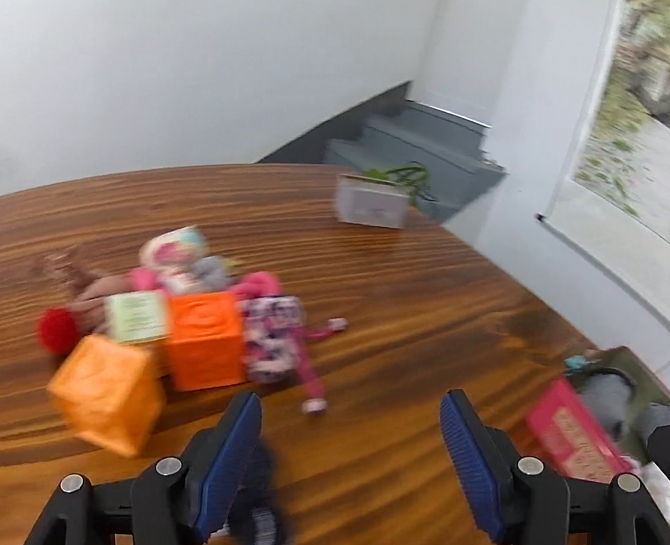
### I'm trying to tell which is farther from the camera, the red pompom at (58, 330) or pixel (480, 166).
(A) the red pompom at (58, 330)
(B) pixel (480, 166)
(B) pixel (480, 166)

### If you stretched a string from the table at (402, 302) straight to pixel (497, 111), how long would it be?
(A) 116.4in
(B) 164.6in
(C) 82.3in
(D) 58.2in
(D) 58.2in

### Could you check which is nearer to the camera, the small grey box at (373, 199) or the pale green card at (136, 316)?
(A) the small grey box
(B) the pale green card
(B) the pale green card

